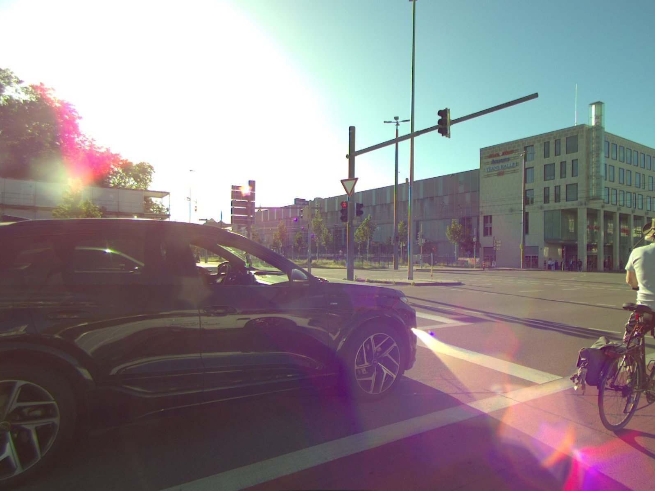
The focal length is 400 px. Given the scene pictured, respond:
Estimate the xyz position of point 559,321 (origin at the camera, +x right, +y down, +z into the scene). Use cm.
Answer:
(477, 151, 824)

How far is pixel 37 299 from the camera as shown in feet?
8.10

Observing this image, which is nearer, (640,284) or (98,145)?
(640,284)

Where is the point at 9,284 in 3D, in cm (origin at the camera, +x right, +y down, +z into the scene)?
(-199, 23, 254)

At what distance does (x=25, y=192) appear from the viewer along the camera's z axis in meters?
40.5

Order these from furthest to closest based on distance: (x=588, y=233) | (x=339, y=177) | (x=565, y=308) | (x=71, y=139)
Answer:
(x=588, y=233) > (x=71, y=139) > (x=339, y=177) > (x=565, y=308)

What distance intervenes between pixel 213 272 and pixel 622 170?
81223mm

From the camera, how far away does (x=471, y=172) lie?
247 ft

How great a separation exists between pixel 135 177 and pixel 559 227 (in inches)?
2630

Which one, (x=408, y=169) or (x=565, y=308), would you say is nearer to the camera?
(x=565, y=308)

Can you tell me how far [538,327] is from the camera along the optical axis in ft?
25.0

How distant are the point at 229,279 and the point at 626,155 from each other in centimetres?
8323

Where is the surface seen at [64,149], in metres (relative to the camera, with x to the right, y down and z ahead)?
(-30.91, -10.82, 47.72)

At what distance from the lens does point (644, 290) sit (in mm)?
3489

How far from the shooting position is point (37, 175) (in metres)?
46.8

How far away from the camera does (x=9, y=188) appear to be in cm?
3983

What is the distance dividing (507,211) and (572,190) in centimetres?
1070

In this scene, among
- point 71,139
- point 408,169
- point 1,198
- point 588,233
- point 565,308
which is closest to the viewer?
point 565,308

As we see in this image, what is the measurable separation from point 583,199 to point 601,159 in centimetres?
904

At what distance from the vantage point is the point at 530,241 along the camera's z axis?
6566 cm

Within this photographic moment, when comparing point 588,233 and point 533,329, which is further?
point 588,233

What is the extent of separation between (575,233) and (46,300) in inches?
2739

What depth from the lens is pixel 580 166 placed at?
5993 cm
